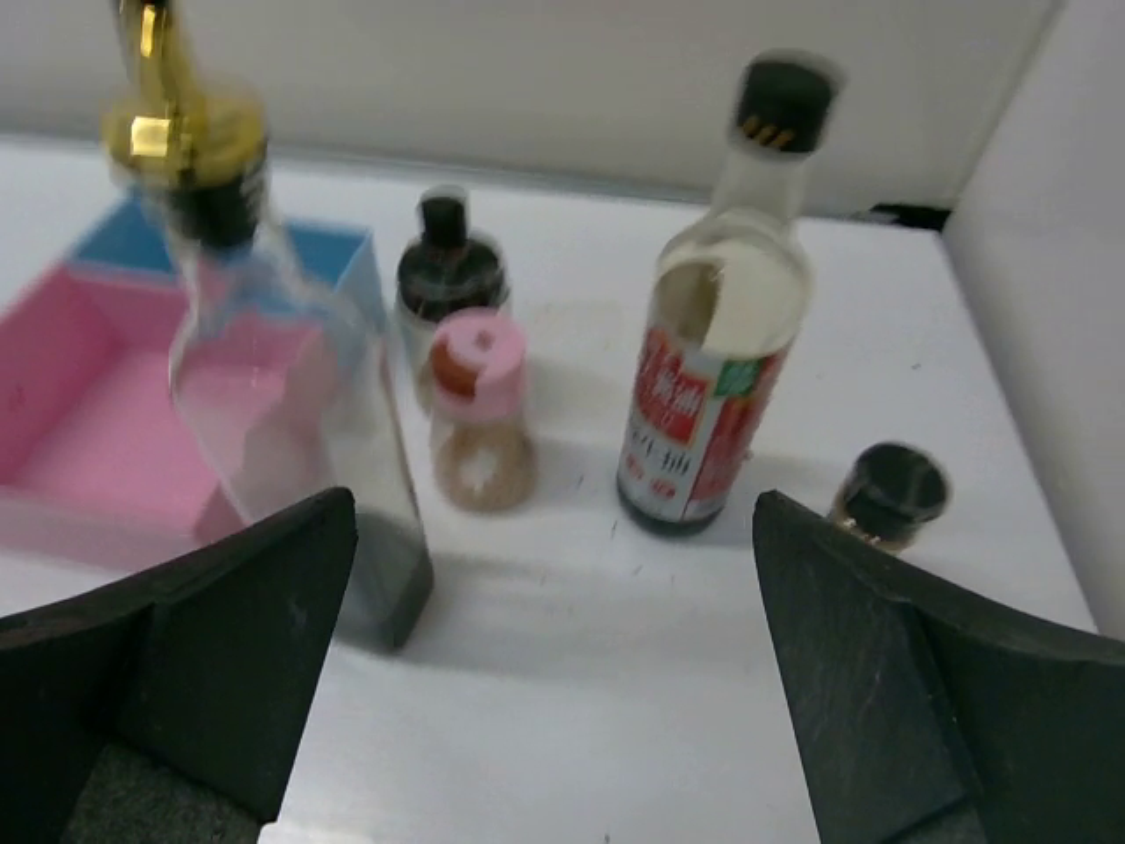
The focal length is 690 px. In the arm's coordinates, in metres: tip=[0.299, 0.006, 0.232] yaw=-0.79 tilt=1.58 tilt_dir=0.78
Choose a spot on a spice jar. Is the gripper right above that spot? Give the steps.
Spice jar: at (482, 447)
Where the gripper would land: (547, 769)
Gap right in the image ~ -0.038 m
Gap up in the image ~ 0.136 m
Image right, in the arm's axes = (cos(yaw), sin(yaw)) = (cos(-0.79), sin(-0.79)) = (0.704, -0.710)
Image up, in the arm's axes = (-sin(yaw), cos(yaw)) = (0.710, 0.704)
Move = gap right * image right + gap up * image up = -0.038 * (0.704, -0.710) + 0.136 * (0.710, 0.704) = (0.070, 0.123) m
Target = tip + move = (0.299, 0.006) + (0.070, 0.123) = (0.369, 0.129) m
Distance to move = sqrt(0.070**2 + 0.123**2) = 0.142 m
Lined up (within 0.02 m)? 0.142 >= 0.02, so no
